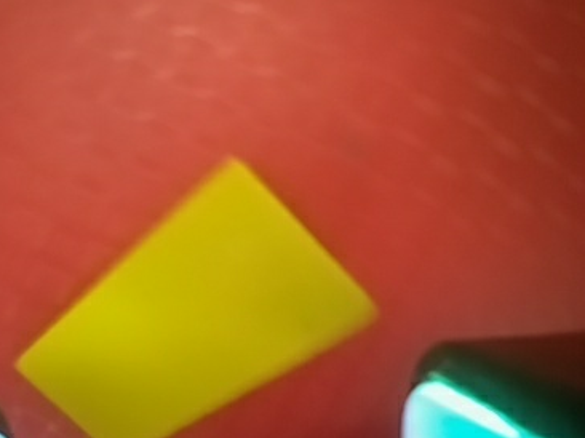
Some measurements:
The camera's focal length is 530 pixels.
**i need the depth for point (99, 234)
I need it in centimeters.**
Approx. 10.1 centimeters

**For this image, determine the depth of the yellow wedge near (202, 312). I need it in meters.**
Approx. 0.104 meters

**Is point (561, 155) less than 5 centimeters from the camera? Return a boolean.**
False

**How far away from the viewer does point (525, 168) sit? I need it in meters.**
Approx. 0.108 meters

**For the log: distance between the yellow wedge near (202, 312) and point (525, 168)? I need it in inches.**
Approx. 2.7 inches

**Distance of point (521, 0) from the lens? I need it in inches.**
Approx. 4.1 inches

